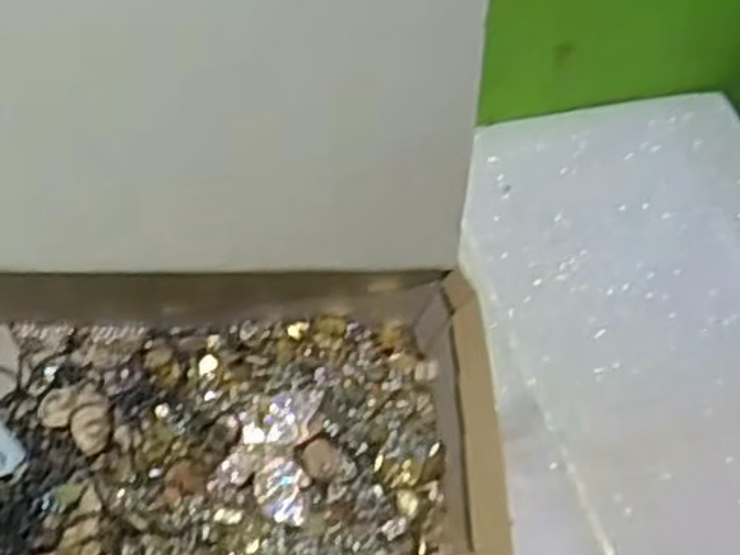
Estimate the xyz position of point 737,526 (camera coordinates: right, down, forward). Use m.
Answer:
(0.221, 0.157, 0.650)

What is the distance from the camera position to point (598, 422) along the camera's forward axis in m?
0.67

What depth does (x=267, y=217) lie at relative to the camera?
1.810ft

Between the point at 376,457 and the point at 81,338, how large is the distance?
208 millimetres

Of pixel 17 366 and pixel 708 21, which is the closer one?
pixel 17 366

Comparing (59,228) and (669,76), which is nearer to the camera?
(59,228)

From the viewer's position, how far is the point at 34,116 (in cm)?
50.8

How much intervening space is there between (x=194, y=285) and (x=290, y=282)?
60 mm

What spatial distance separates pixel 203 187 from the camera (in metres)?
0.54

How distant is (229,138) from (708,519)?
385 mm

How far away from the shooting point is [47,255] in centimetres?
52.8

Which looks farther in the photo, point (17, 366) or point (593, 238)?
point (593, 238)

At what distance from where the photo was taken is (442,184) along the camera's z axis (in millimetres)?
557

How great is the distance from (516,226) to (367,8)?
0.857 ft

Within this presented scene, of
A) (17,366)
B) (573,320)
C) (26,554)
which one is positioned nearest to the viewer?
(26,554)

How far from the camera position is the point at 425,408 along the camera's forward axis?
0.61 meters

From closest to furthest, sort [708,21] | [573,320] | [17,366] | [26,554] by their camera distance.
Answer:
[26,554], [17,366], [573,320], [708,21]

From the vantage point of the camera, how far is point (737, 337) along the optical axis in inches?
27.92

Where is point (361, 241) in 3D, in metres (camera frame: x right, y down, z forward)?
(-0.008, -0.020, 0.563)

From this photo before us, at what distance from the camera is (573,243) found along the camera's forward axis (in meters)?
0.74

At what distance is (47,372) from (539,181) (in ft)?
1.28

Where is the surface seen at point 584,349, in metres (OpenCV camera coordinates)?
(0.139, 0.050, 0.693)

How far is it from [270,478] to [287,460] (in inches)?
0.59
